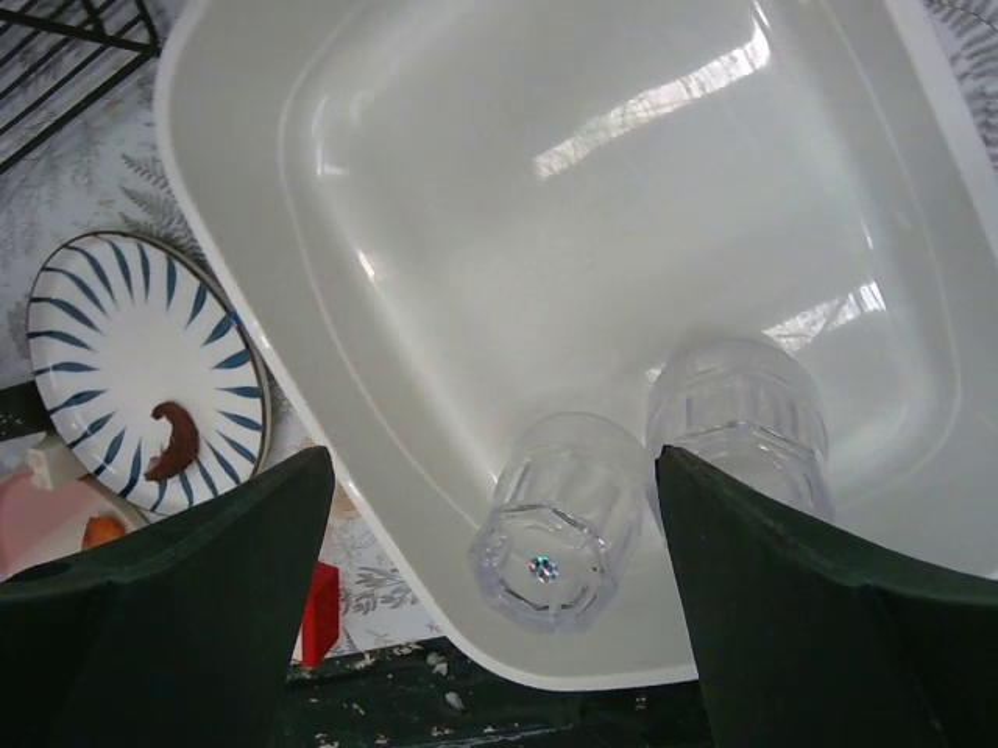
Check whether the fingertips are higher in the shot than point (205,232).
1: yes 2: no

2

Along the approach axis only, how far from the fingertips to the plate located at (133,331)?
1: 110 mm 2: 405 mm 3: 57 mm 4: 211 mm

4

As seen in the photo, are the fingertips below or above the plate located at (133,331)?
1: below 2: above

1

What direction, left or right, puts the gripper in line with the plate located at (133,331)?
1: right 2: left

2

